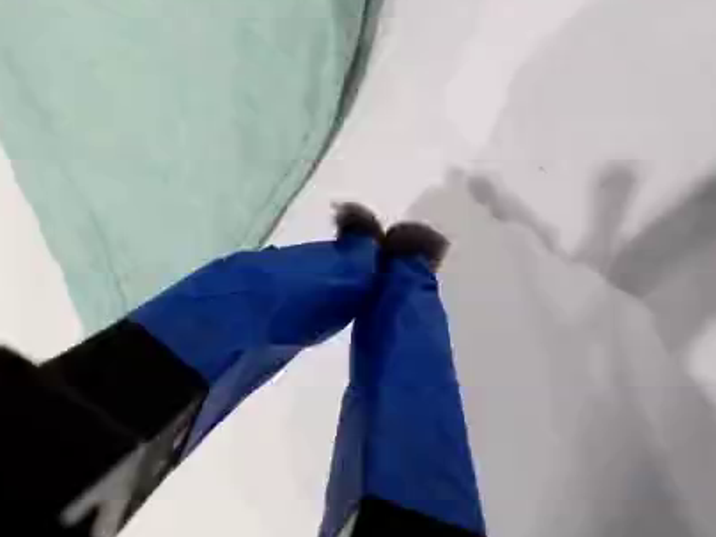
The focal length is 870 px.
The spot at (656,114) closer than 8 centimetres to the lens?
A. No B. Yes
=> A. No
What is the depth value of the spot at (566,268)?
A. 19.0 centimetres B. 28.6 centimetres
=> A. 19.0 centimetres
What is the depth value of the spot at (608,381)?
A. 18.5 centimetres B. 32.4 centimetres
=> A. 18.5 centimetres
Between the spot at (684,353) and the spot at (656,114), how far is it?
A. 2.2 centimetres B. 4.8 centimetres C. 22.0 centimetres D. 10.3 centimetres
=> B. 4.8 centimetres
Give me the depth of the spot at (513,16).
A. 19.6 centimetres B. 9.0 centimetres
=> A. 19.6 centimetres
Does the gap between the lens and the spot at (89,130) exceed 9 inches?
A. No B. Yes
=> B. Yes
